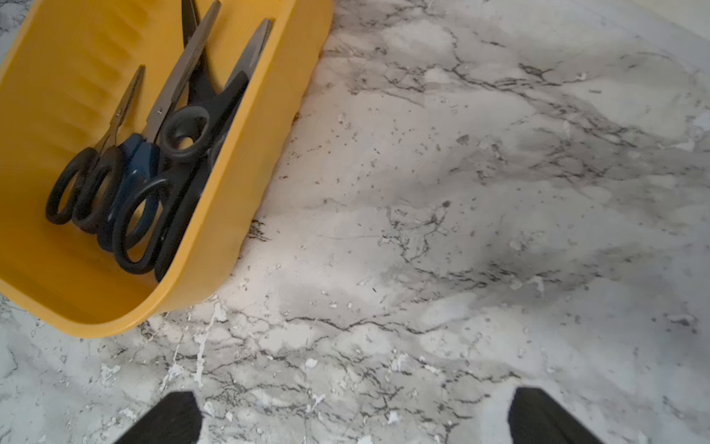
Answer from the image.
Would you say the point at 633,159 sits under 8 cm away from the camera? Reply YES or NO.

NO

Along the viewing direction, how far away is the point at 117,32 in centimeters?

22.8 cm

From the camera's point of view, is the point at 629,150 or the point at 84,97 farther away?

the point at 84,97

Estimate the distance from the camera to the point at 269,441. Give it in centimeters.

19.9 cm

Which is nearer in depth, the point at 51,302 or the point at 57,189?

the point at 51,302

